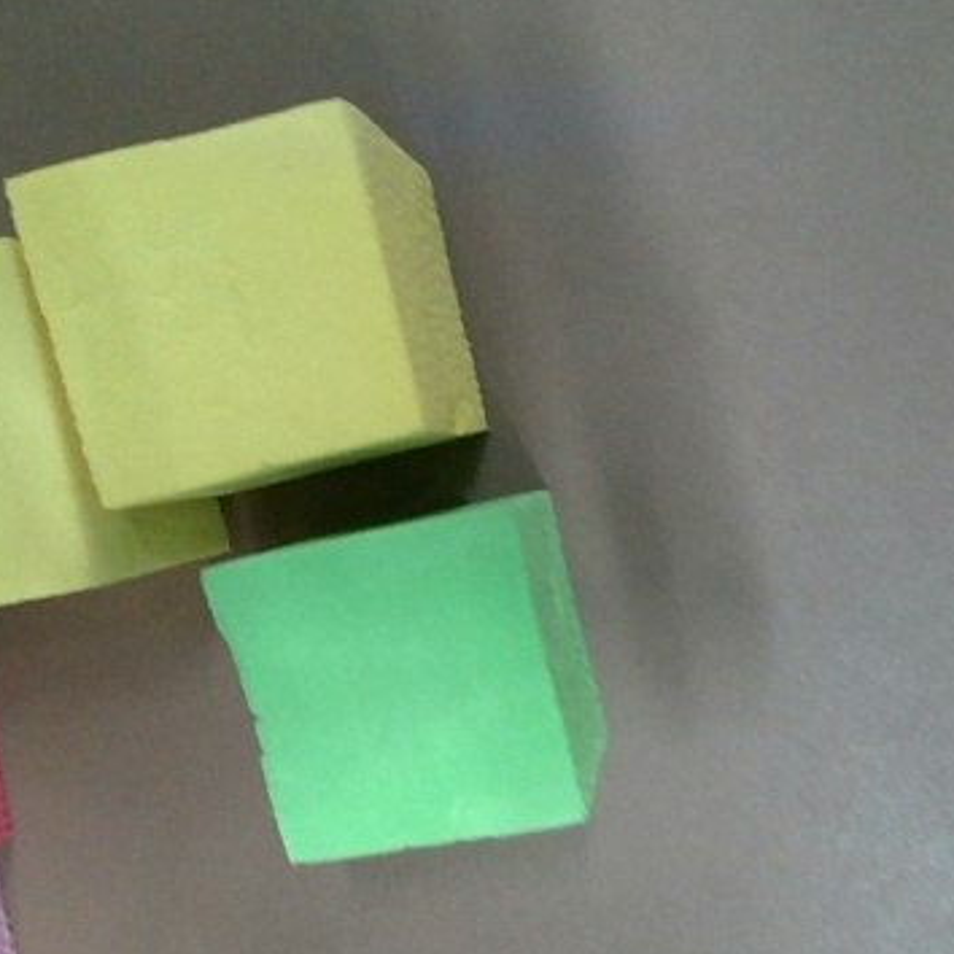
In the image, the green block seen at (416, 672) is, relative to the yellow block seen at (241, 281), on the right.
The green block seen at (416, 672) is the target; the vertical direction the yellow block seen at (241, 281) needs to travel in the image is down.
